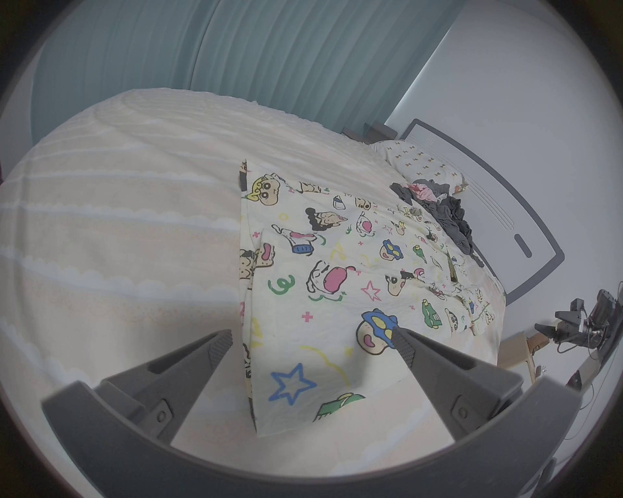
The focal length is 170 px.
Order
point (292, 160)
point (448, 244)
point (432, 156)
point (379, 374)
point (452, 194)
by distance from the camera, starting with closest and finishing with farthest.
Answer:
1. point (379, 374)
2. point (292, 160)
3. point (448, 244)
4. point (452, 194)
5. point (432, 156)

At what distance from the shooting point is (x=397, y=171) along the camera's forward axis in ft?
3.142

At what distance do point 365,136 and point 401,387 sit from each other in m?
1.932

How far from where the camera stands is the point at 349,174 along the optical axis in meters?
0.451

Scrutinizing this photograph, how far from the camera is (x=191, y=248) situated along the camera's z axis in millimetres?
134

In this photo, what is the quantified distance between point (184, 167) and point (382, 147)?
1.279 m

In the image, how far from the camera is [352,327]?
0.391 ft

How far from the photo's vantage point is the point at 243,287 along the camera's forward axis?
13.5 cm

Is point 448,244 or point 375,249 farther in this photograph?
point 448,244

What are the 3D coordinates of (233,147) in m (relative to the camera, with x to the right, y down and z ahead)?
(-0.146, -0.195, 0.275)

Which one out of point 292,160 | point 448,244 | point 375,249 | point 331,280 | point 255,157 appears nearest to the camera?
point 331,280

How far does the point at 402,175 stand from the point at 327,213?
3.198ft

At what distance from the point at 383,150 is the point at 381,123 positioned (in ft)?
2.370

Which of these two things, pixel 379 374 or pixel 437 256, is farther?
pixel 437 256

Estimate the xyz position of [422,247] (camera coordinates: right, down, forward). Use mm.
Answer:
(254, -4, 337)

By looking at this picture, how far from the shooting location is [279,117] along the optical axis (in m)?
0.642

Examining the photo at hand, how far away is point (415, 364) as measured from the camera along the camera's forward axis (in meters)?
0.062

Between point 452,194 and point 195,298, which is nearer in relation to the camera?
point 195,298

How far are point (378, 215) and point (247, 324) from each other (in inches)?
11.45

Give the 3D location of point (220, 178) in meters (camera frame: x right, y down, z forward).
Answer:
(-0.125, -0.099, 0.207)

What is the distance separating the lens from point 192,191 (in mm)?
171

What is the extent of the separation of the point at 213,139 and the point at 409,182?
1.024 m

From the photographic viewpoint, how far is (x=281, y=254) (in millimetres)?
144
